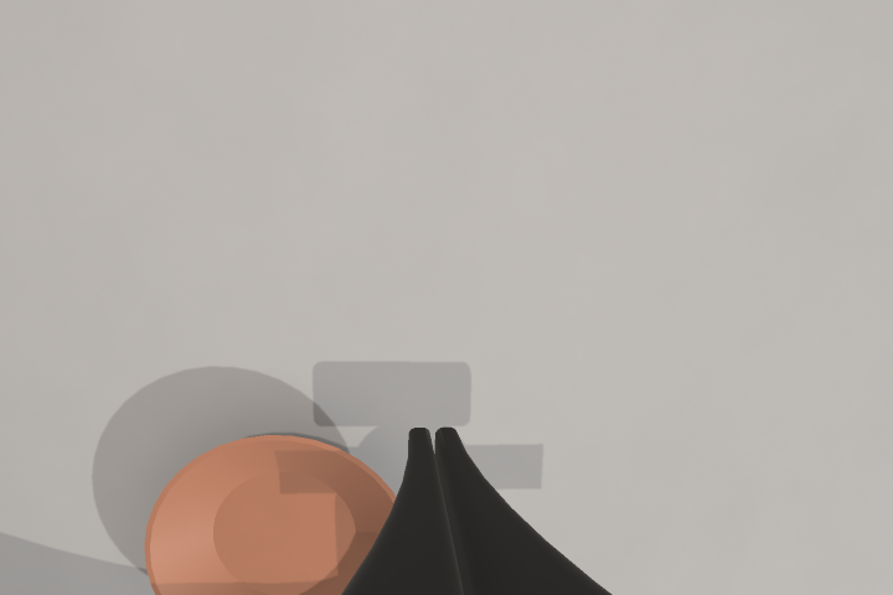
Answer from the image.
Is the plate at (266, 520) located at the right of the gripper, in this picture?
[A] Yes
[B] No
[B] No
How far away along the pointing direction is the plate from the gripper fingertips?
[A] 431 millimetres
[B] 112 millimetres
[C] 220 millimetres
[C] 220 millimetres
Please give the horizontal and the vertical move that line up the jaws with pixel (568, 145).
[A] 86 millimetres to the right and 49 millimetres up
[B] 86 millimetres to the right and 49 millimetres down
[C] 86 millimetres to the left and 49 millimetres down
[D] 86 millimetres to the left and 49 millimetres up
[A] 86 millimetres to the right and 49 millimetres up
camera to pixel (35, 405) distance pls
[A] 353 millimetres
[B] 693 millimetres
[A] 353 millimetres
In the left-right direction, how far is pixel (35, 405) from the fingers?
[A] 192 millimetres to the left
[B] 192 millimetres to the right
[A] 192 millimetres to the left
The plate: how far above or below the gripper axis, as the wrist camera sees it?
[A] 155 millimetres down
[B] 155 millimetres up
[A] 155 millimetres down
